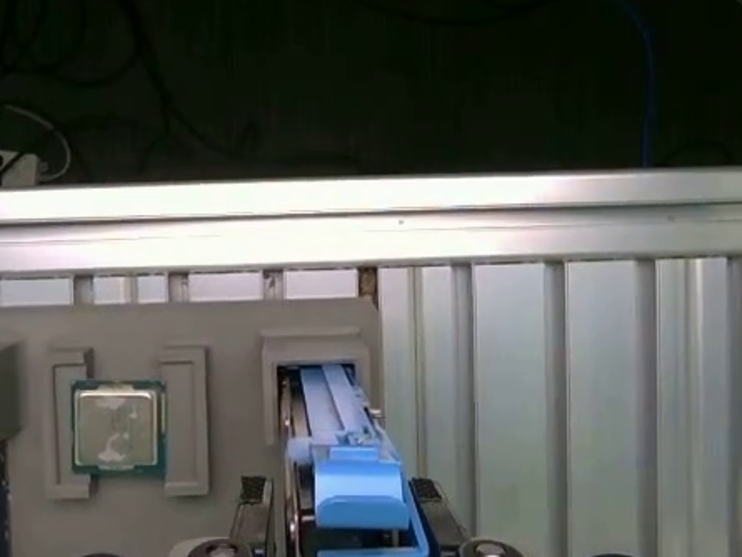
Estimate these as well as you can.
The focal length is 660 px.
Q: Does the square silver processor chip at (115, 416) fit in 20 mm of space side to side?
A: No.
